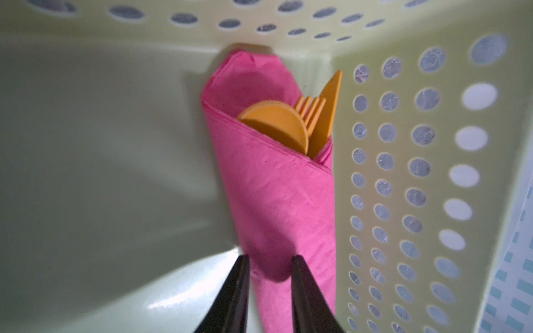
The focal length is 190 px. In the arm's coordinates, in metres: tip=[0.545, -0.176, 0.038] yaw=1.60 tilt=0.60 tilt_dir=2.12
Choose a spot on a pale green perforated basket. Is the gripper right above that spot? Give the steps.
Pale green perforated basket: at (115, 211)
Spot straight below the gripper: (268, 268)
Error right in the image ~ -0.058 m
Error up in the image ~ 0.036 m
Image right, in the arm's axes = (cos(yaw), sin(yaw)) = (cos(1.60), sin(1.60)) = (-0.029, 1.000)
Image up, in the arm's axes = (-sin(yaw), cos(yaw)) = (-1.000, -0.029)
Move = error right * image right + error up * image up = -0.058 * (-0.029, 1.000) + 0.036 * (-1.000, -0.029) = (-0.034, -0.059) m
New position = tip + move = (0.545, -0.176) + (-0.034, -0.059) = (0.511, -0.235) m
Distance to move = sqrt((-0.034)**2 + (-0.059)**2) = 0.068 m
Lined up (within 0.02 m)? 0.068 >= 0.02, so no
